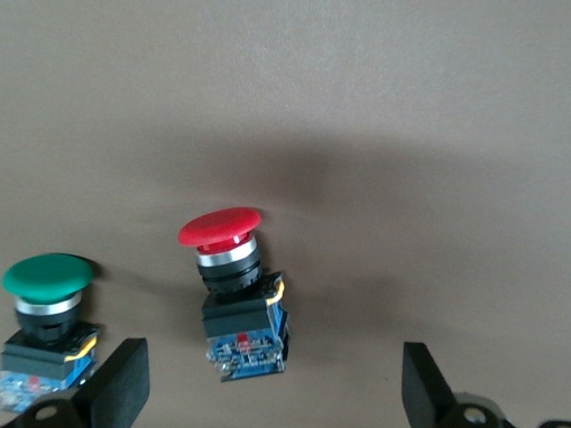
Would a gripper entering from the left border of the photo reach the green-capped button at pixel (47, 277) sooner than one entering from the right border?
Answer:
Yes
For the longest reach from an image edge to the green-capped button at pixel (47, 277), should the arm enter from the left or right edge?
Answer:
Right
